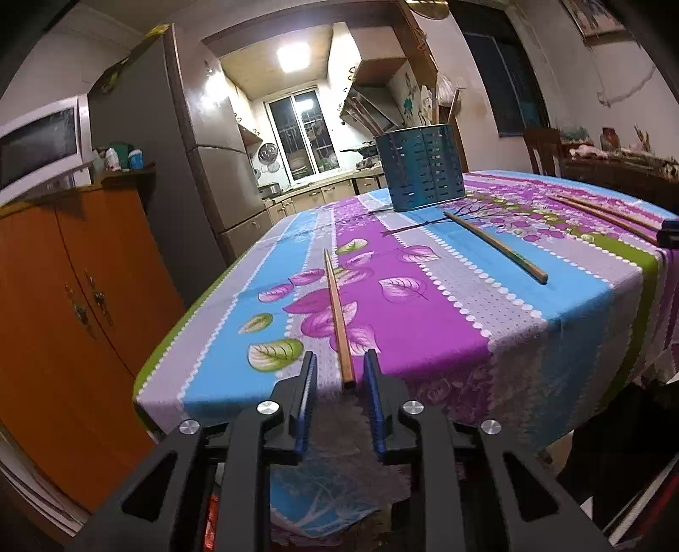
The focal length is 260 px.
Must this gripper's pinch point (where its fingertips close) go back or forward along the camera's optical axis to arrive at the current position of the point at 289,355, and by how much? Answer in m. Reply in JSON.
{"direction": "forward", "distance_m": 0.034}

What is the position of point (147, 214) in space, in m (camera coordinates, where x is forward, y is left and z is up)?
(0.838, 0.788, 0.309)

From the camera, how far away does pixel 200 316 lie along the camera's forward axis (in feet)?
0.893

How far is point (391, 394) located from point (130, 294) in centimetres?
84.7

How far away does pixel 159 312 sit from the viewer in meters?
0.742

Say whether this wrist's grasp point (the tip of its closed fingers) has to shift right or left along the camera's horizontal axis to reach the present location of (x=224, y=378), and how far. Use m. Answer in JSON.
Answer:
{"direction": "left", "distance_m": 0.078}

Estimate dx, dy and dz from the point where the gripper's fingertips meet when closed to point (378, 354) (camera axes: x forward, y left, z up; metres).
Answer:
(0.011, -0.023, -0.002)

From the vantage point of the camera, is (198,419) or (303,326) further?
(303,326)

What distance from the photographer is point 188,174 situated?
2.595 ft

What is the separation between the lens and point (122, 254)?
606mm

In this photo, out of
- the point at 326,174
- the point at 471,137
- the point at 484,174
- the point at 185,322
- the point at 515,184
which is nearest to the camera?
the point at 185,322

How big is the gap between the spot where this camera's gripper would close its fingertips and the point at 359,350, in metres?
0.023

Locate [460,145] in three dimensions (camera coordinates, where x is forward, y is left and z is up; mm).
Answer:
(1398, -804, 948)

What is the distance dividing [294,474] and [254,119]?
3.910 metres

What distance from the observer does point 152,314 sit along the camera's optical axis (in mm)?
703

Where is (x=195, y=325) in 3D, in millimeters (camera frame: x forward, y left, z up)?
(254, 156, -40)

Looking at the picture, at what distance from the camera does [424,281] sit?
20.0 centimetres

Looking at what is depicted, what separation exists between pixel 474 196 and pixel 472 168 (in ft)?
4.555

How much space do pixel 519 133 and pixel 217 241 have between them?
2186 mm

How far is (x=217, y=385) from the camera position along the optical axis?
153 mm

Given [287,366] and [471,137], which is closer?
[287,366]

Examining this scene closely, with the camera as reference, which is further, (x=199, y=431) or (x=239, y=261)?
(x=239, y=261)

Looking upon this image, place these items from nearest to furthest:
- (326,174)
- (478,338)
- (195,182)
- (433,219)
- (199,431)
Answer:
(199,431)
(478,338)
(433,219)
(195,182)
(326,174)

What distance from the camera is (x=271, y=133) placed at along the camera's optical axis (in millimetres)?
3132

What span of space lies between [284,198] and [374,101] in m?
1.389

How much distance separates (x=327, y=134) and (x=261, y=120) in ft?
3.229

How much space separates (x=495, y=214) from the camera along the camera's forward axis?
0.297 m
